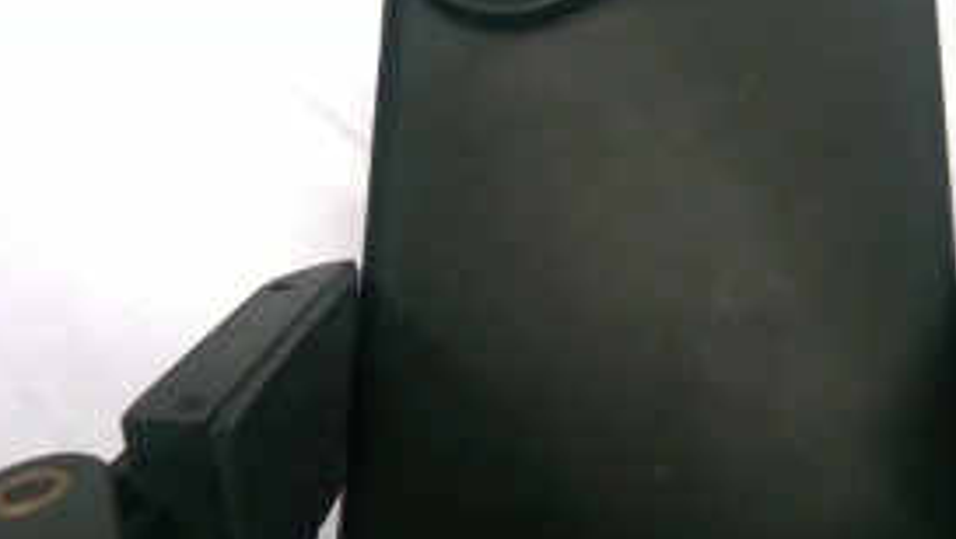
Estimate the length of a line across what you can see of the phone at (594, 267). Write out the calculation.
Real span: about 6.7 cm
Edges: (365, 267), (954, 267)
Span in pixels = 954 - 365 = 589 px
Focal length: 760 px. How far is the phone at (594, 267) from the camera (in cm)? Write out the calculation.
Distance from the camera = focal length * real span / span in pixels = 760 * 6.7 / 589 = 8.6 cm
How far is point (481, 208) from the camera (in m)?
0.088
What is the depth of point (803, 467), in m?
0.081
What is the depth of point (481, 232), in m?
0.087
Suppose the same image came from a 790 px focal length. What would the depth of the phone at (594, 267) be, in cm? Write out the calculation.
Distance from the camera = focal length * real span / span in pixels = 790 * 6.7 / 589 = 9.0 cm
